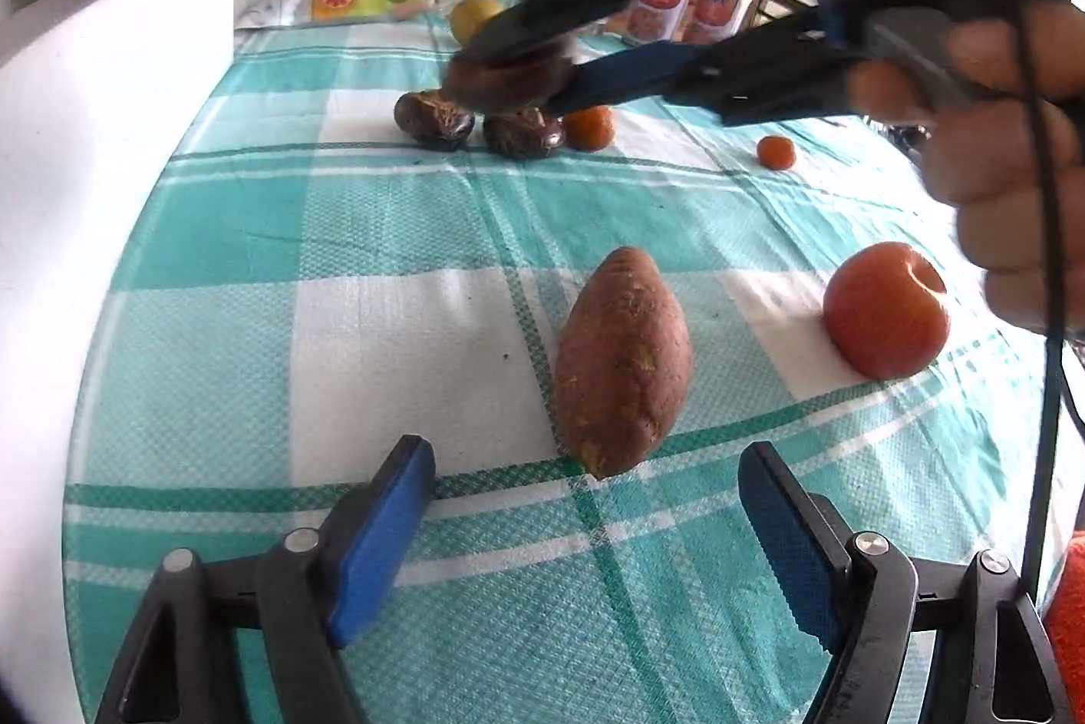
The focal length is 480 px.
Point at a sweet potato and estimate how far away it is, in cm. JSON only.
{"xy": [625, 346], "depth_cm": 12.1}
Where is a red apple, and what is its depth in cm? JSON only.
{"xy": [885, 315], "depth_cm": 17.7}
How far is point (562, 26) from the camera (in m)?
0.113
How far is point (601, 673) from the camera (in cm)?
9.2
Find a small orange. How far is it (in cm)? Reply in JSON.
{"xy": [774, 152], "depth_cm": 33.4}
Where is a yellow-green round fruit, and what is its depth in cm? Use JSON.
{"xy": [467, 17], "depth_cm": 32.7}
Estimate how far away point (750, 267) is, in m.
0.230
